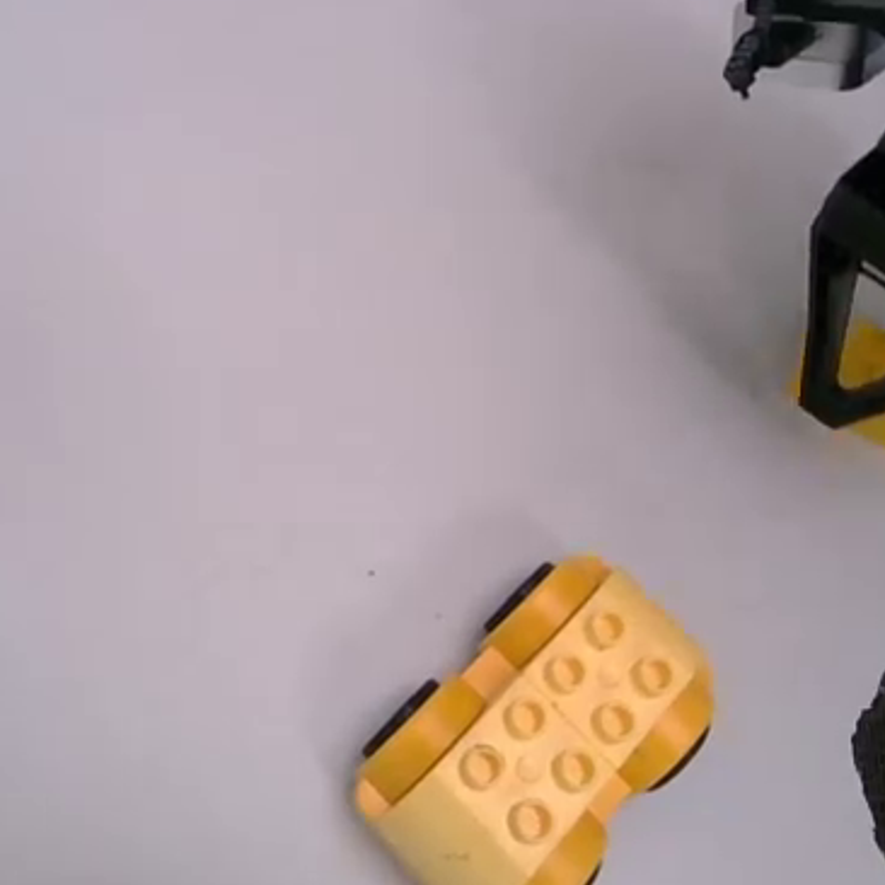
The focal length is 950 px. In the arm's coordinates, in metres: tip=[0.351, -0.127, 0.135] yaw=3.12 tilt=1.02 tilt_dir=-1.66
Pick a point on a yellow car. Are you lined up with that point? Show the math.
Yellow car: pixel (496, 779)
Where the gripper would land if lowered vertically: (319, 865)
Offset right in the picture ≈ 0.038 m
Offset up in the picture ≈ 0.015 m
Picture right, in the arm's axes = (cos(yaw), sin(yaw)) = (cos(3.12), sin(3.12)) = (-1.000, 0.022)
Picture up, in the arm's axes = (-sin(yaw), cos(yaw)) = (-0.022, -1.000)
Move = offset right · picture right + offset up · picture up = 0.038 · (-1.000, 0.022) + 0.015 · (-0.022, -1.000) = (-0.038, -0.014) m
New position = tip + move = (0.351, -0.127) + (-0.038, -0.014) = (0.313, -0.141) m
Distance to move = √((-0.038)² + (-0.014)²) = 0.040 m
Lined up (within 0.02 m)? 0.040 ≥ 0.02, so no
